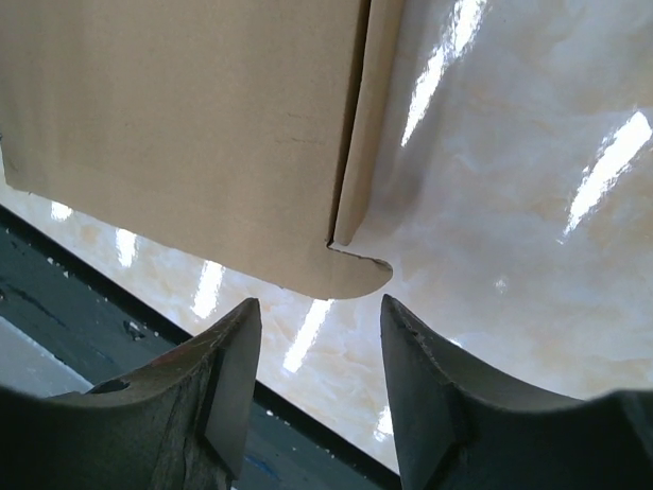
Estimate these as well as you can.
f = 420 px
Kindly provide the distance between the surface at x=181, y=262 and the surface at x=304, y=119. (in inches) Use a full sentence. -> The segment joining the surface at x=181, y=262 and the surface at x=304, y=119 has a length of 5.9 in.
What's the depth of the surface at x=304, y=119 in this frame, in inches? Use a full sentence. -> Seen from the camera, the surface at x=304, y=119 lies at a depth of 5.7 in.
At what distance from the camera does the surface at x=220, y=307 appear, in inches? Use a full sentence. -> The distance from the camera to the surface at x=220, y=307 is 10.2 in.
How far away from the viewer does the surface at x=55, y=54 sit, in inches? Use a full sentence. -> The scene depth at the surface at x=55, y=54 is 7.0 in.
How far away does the surface at x=632, y=50 sit from the point where this was shot, in inches? Use a full sentence. -> The camera sees the surface at x=632, y=50 at a depth of 4.9 in.
Estimate depth: the surface at x=435, y=371. (in inches) Use a full sentence. -> From where the picture was taken, the surface at x=435, y=371 is about 3.3 in away.
Depth estimate for the surface at x=484, y=169, please. (in inches) Use a full sentence. -> As far as I can tell, the surface at x=484, y=169 is 6.2 in from the camera.
What depth would a depth sensor at the camera report for the surface at x=181, y=262, in inches? Use a full sentence. -> The surface at x=181, y=262 sits 10.1 in from the camera.
